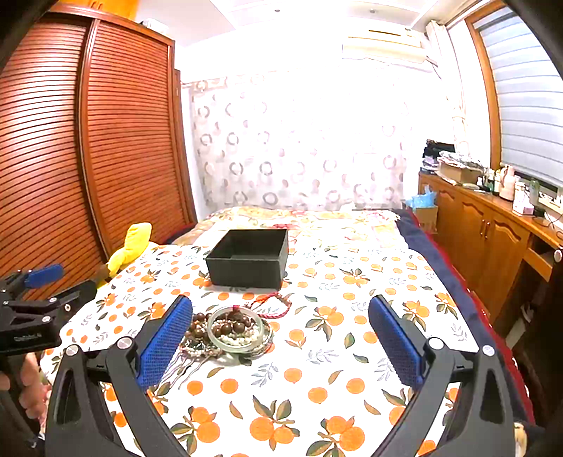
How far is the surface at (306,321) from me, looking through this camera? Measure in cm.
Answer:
28.3 centimetres.
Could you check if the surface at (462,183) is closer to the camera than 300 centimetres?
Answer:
Yes.
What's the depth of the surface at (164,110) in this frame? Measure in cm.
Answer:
105.6 centimetres.
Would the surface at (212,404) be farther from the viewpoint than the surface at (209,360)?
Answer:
No.
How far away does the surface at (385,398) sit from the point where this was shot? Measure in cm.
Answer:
15.9 centimetres.
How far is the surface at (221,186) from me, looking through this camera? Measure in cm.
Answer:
230.4 centimetres.
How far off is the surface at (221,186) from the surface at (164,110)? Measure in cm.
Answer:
127.4 centimetres.
